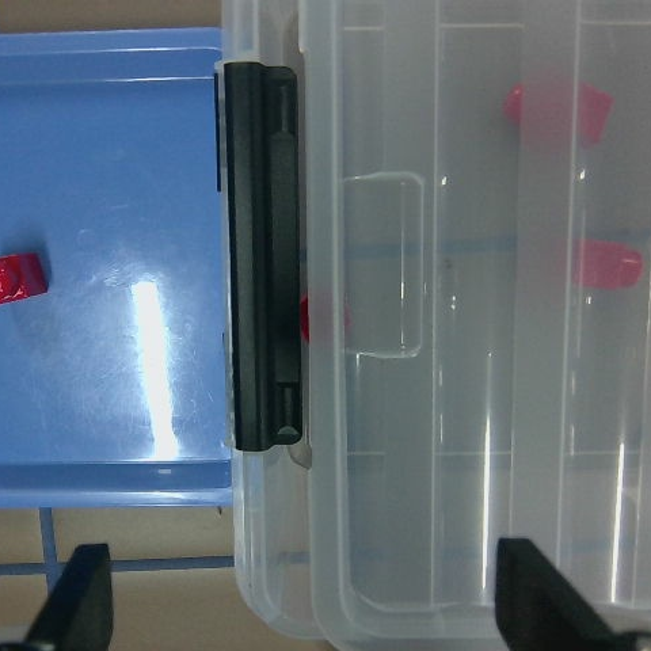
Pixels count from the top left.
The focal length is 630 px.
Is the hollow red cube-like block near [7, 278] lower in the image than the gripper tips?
no

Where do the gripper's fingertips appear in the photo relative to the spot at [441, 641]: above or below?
above

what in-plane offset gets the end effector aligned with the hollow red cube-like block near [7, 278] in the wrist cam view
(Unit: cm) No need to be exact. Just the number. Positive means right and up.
[-18, 6]

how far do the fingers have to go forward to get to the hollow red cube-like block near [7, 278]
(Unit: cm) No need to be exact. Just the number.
27

